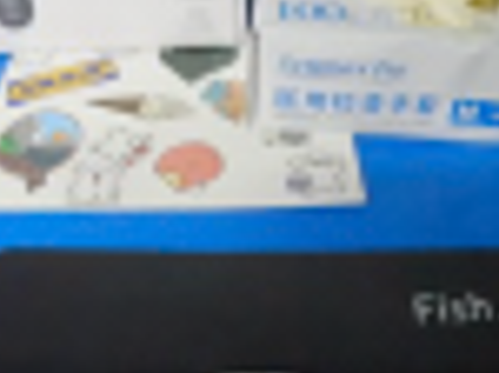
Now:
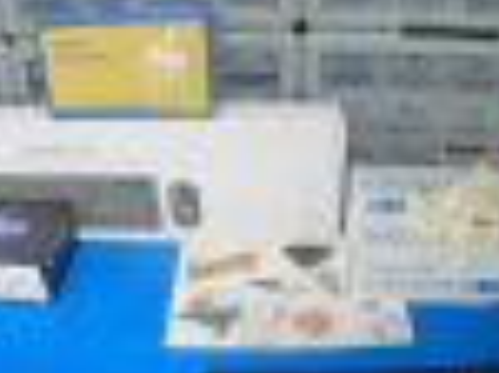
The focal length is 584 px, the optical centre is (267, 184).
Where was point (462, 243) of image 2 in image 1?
[452, 29]
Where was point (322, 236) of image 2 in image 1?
[220, 30]
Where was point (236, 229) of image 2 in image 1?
[86, 24]
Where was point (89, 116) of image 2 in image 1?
out of view
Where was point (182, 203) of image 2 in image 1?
out of view
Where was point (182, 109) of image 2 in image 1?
out of view
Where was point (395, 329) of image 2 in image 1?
[333, 179]
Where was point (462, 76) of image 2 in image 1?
out of view
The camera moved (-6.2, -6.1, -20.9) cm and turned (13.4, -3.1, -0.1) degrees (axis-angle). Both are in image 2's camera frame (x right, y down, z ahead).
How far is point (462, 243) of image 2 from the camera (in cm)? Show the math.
In image 1: (452, 29)
Lens distortion: too large to triangulate
Estimated depth ≈ 47.4 cm
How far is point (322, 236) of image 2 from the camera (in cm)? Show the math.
In image 1: (220, 30)
Lens distortion: small
Without the rotation = (220, 30) rotated by (-13.4, 3.1, 0.1) degrees = (253, 170)
Parallax in x = 253 - 322 = -69 px
Pixels from centre = 253 - 267 = -14 px
Depth = (focal length × move right - pixels from centre × move ahead) / parallax = (584 × (-6.2) - (-14) × (-20.9)) / (-69) = (-3620.8 - 292.6) / (-69) = -3913.4 / (-69) = 56.7 cm
